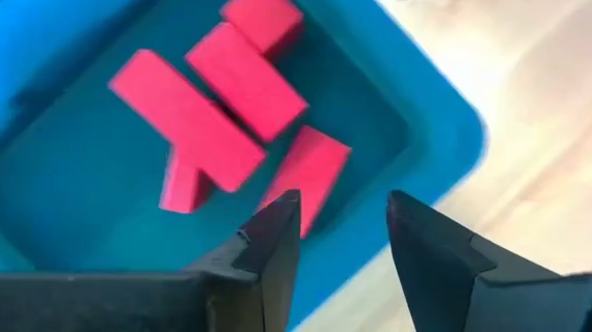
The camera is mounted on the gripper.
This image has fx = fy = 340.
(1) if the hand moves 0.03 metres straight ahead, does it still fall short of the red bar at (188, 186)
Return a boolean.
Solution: true
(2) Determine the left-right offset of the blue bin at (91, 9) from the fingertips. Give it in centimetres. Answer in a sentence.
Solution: Measured sideways from the fingers, the position of the blue bin at (91, 9) is 12.7 centimetres left.
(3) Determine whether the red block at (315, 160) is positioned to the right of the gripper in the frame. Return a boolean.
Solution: false
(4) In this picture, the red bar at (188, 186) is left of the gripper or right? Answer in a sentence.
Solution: From the hand's current position, the red bar at (188, 186) is to the left.
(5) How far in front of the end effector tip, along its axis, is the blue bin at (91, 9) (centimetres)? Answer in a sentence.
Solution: Along the tool axis, the blue bin at (91, 9) sits beyond the tool tip by 8.8 centimetres.
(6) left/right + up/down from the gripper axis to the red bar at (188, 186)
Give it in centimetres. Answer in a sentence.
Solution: The in-plane displacement from the gripper axis to the red bar at (188, 186) amounts to 7.7 centimetres left and 2.2 centimetres down.
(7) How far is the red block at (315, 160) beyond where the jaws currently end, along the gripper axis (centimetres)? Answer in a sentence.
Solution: The gripper's remaining advance to be level with the red block at (315, 160) is 7.8 centimetres.
